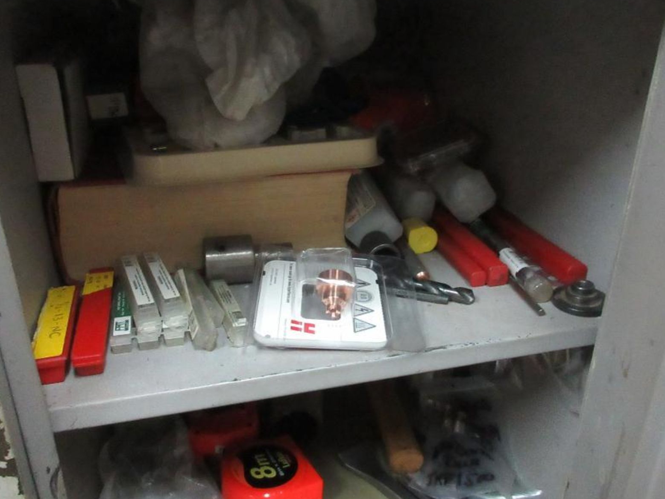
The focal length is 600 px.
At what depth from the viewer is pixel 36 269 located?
47cm

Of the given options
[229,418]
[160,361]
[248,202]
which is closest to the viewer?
[160,361]

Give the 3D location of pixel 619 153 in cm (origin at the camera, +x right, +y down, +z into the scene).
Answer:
(23, -8, 49)

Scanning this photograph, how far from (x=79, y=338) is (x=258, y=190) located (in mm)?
196

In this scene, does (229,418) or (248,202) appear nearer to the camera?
(248,202)

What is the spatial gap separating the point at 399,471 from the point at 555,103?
1.48 ft

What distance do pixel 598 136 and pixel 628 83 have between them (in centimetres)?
5

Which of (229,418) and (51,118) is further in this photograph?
(229,418)

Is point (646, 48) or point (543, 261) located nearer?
point (646, 48)

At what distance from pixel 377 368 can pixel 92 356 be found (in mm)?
202

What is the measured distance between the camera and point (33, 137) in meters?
0.49

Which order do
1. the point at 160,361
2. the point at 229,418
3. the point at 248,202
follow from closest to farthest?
the point at 160,361 < the point at 248,202 < the point at 229,418

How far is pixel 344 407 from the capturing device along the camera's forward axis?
84 centimetres

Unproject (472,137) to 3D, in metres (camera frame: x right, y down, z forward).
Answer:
(0.16, -0.12, 0.67)

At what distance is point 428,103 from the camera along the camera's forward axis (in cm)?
74

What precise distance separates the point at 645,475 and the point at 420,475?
1.09 ft

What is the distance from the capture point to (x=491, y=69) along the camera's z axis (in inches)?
25.9

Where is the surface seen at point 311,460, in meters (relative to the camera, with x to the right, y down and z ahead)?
(-0.03, 0.27, 0.76)

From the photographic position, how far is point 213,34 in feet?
1.56

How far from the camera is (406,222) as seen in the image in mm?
640

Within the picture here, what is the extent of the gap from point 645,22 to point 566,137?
125 millimetres

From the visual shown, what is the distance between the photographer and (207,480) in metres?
0.67

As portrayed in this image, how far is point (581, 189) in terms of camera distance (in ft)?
1.76
